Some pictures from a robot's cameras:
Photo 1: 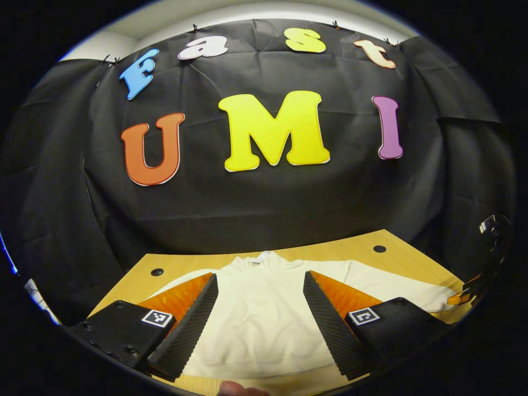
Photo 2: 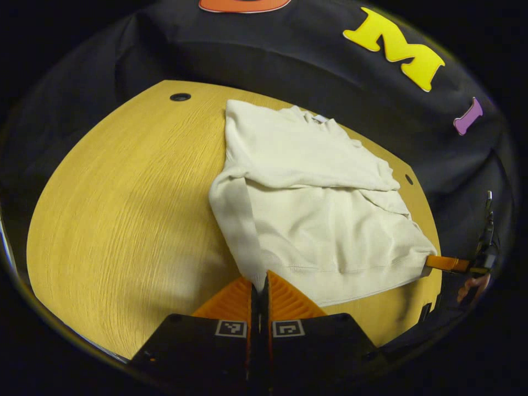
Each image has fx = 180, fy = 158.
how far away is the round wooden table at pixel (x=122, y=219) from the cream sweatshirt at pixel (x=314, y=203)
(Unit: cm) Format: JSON {"estimate_cm": 26.5}
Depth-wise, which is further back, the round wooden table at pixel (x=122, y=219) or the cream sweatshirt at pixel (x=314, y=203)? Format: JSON {"estimate": "cream sweatshirt"}
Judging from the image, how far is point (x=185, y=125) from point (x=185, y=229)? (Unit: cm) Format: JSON {"estimate_cm": 22.6}
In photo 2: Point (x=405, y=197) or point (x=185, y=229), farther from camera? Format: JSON {"estimate": "point (x=405, y=197)"}
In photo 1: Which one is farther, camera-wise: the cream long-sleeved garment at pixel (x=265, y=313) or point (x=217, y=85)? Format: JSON {"estimate": "point (x=217, y=85)"}
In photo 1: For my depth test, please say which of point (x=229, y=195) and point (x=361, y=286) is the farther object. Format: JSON {"estimate": "point (x=229, y=195)"}
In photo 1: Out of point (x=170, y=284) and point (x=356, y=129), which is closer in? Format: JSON {"estimate": "point (x=170, y=284)"}
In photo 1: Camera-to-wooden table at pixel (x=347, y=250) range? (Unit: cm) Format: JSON {"estimate_cm": 55.3}
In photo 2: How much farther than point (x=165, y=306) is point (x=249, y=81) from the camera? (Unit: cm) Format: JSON {"estimate_cm": 28.0}
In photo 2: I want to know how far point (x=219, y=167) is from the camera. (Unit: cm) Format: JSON {"estimate_cm": 25.0}
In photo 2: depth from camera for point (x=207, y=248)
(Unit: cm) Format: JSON {"estimate_cm": 18.5}
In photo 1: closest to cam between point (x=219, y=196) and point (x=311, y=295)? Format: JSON {"estimate": "point (x=311, y=295)"}
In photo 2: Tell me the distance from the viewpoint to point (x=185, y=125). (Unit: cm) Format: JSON {"estimate_cm": 28.2}
